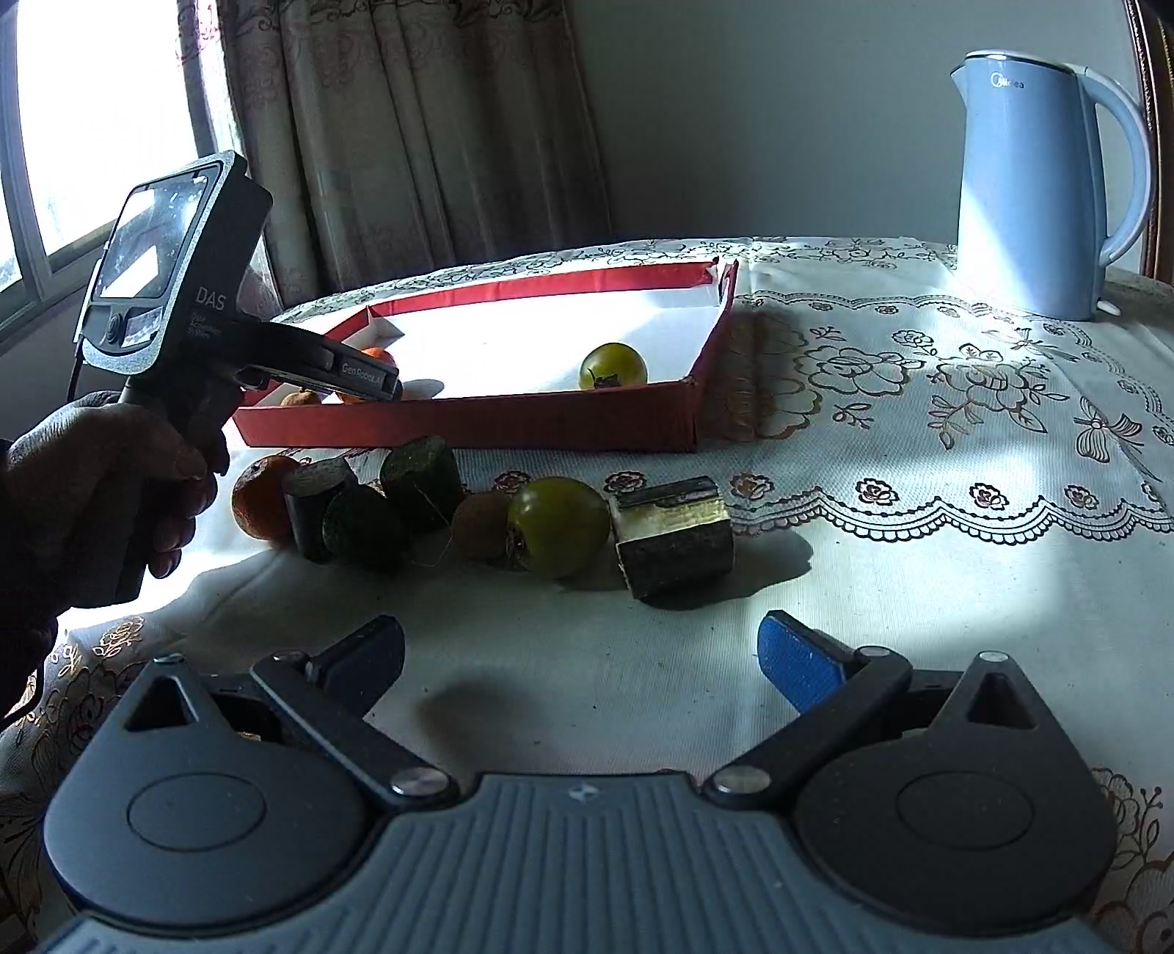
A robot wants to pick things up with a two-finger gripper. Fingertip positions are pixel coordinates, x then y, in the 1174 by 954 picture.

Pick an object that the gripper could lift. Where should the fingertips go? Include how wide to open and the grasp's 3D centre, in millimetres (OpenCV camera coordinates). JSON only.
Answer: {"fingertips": [[597, 572], [741, 542]], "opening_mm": 49, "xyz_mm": [29, 22, 178]}

